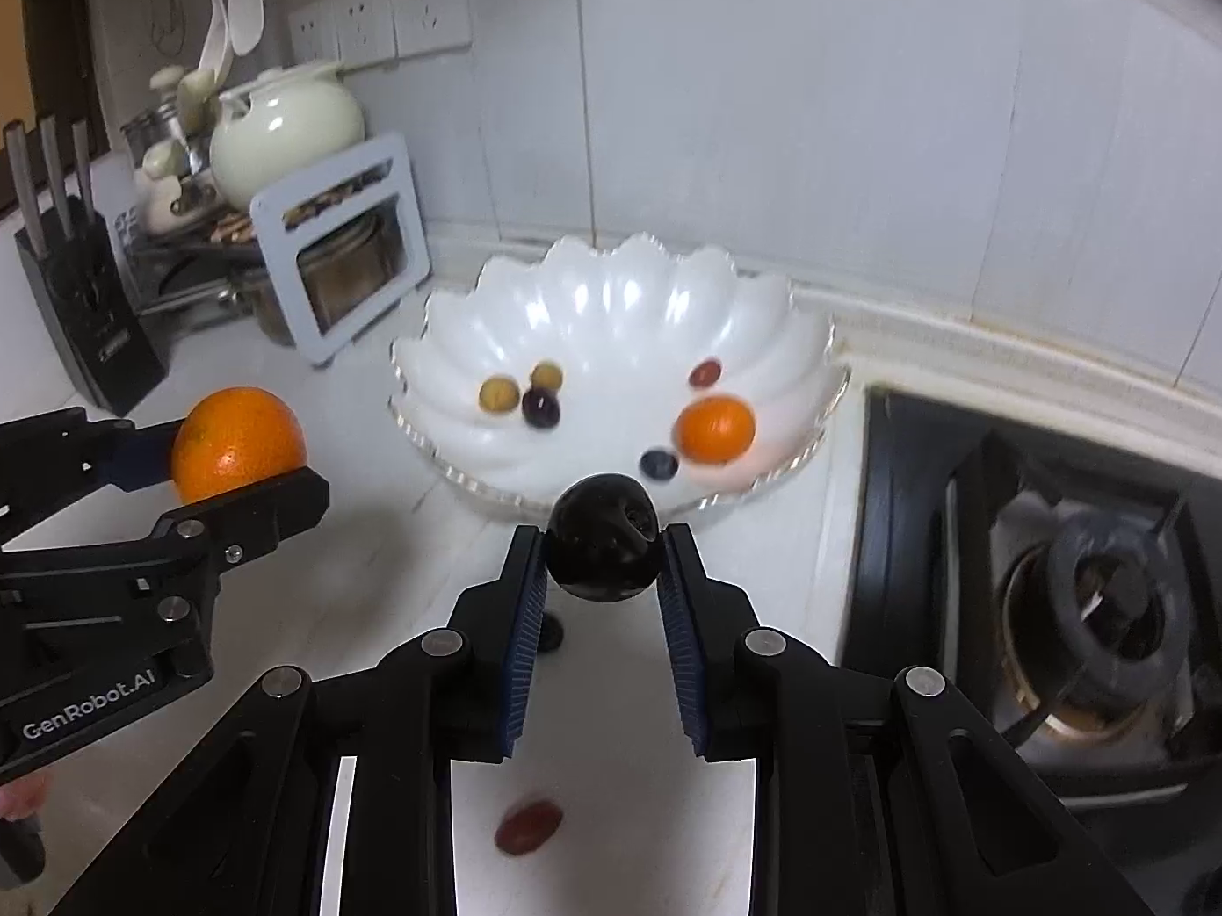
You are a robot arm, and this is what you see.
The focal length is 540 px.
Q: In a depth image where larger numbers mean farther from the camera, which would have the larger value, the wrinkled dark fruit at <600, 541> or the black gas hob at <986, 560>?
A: The black gas hob
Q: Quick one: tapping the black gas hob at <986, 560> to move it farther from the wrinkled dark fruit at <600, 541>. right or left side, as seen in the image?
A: Left
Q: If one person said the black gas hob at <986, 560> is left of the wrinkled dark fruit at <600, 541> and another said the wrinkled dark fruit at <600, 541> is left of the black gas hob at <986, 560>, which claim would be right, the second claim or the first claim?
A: The second claim
